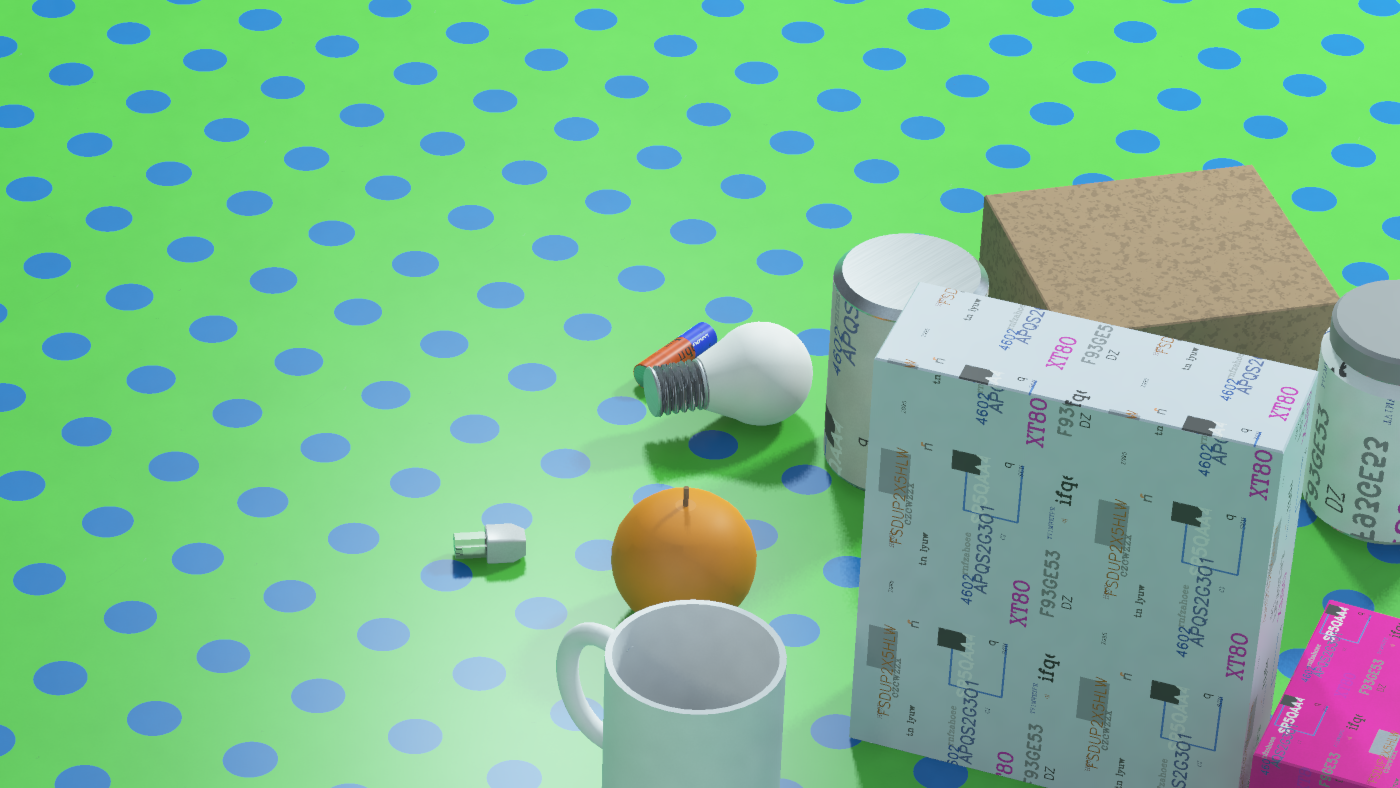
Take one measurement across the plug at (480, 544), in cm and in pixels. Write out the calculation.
True size ≈ 3.3 cm
Edges: (454, 546), (525, 542)
Size in pixels = √((525 − 454)² + (546 − 542)²) = 71 px
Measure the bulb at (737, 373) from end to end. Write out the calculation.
True size ≈ 8.2 cm
Edges: (644, 373), (812, 373)
Size in pixels = 812 − 644 = 168 px
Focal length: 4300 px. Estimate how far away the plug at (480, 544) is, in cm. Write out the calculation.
Depth = focal length × true size ÷ size in pixels = 4300 × 3.3 ÷ 71 = 199.9 cm
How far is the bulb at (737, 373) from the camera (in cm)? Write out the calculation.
Depth = focal length × true size ÷ size in pixels = 4300 × 8.2 ÷ 168 = 209.9 cm
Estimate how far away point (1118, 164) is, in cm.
233.1
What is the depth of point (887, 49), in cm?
242.2
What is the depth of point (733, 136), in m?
2.342
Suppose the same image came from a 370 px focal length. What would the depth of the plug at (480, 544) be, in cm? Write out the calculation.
Depth = focal length × true size ÷ size in pixels = 370 × 3.3 ÷ 71 = 17.2 cm
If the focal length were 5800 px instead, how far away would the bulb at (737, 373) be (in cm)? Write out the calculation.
Depth = focal length × true size ÷ size in pixels = 5800 × 8.2 ÷ 168 = 283.1 cm
